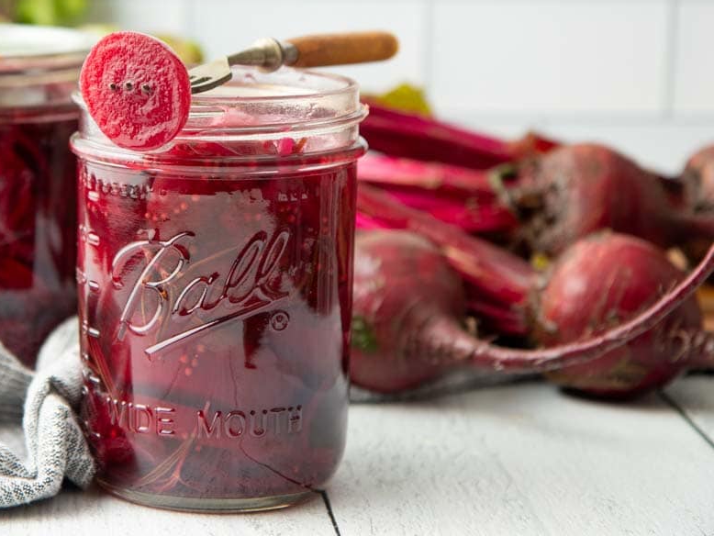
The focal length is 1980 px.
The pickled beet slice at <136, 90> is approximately 35 mm in width.
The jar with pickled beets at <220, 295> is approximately 81 mm in width.
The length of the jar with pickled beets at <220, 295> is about 131 mm.
